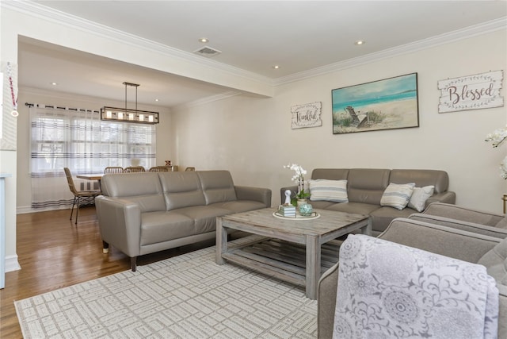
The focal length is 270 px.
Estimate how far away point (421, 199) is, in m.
3.042
